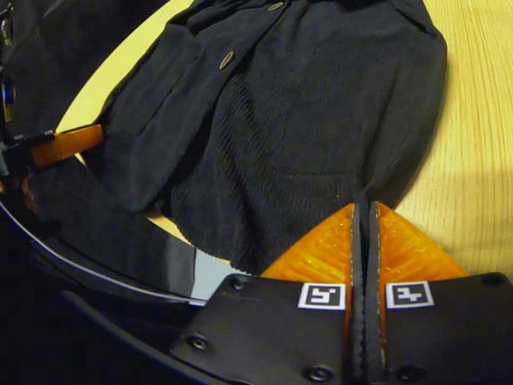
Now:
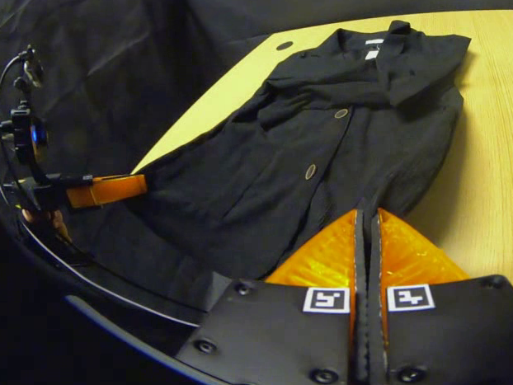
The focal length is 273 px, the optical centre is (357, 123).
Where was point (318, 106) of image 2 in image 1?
[254, 4]
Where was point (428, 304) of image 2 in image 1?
on the gripper
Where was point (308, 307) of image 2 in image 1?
on the gripper
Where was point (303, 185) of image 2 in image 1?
[215, 77]
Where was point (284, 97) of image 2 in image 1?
[220, 1]
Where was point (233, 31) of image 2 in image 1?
out of view
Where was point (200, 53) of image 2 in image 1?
out of view
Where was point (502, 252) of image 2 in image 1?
[459, 158]
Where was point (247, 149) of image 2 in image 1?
[172, 54]
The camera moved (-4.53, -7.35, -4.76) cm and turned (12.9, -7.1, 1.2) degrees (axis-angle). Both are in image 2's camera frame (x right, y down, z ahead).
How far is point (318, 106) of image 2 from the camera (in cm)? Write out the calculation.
Same point in image 1: (254, 4)
Lens distortion: too large to triangulate
Depth ~ 42.9 cm
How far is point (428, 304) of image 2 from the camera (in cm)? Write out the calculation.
Same point in image 1: it moves with the camera, so can't triangulate
Depth ~ 6.0 cm
